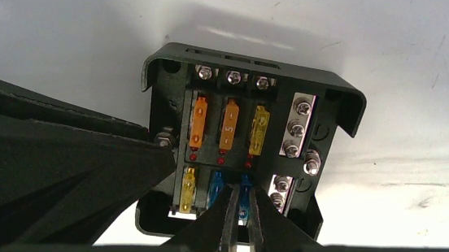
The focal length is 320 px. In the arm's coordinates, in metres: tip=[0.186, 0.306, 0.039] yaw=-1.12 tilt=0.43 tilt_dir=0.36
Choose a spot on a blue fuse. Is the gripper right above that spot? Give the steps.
Blue fuse: at (217, 183)
Where the gripper would land: (237, 191)
Gap right in the image ≈ -0.008 m
Gap up in the image ≈ 0.006 m
Image right, in the arm's axes = (cos(yaw), sin(yaw)) = (cos(-1.12), sin(-1.12)) = (0.436, -0.900)
Image up, in the arm's axes = (-sin(yaw), cos(yaw)) = (0.900, 0.436)
Move = gap right × image right + gap up × image up = -0.008 × (0.436, -0.900) + 0.006 × (0.900, 0.436) = (0.002, 0.010) m
Target = tip + move = (0.186, 0.306) + (0.002, 0.010) = (0.188, 0.316) m
Distance to move = √(0.002² + 0.010²) = 0.010 m
Lined up (within 0.02 m)? 0.010 < 0.02, so yes
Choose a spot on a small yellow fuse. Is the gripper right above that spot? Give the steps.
Small yellow fuse: at (260, 120)
Where the gripper would land: (237, 191)
Gap right in the image ≈ 0.011 m
Gap up in the image ≈ 0.036 m
Image right, in the arm's axes = (cos(yaw), sin(yaw)) = (cos(-1.12), sin(-1.12)) = (0.436, -0.900)
Image up, in the arm's axes = (-sin(yaw), cos(yaw)) = (0.900, 0.436)
Move = gap right × image right + gap up × image up = 0.011 × (0.436, -0.900) + 0.036 × (0.900, 0.436) = (0.037, 0.006) m
Target = tip + move = (0.186, 0.306) + (0.037, 0.006) = (0.223, 0.312) m
Distance to move = √(0.037² + 0.006²) = 0.037 m
Lined up (within 0.02 m)? 0.037 ≥ 0.02, so no
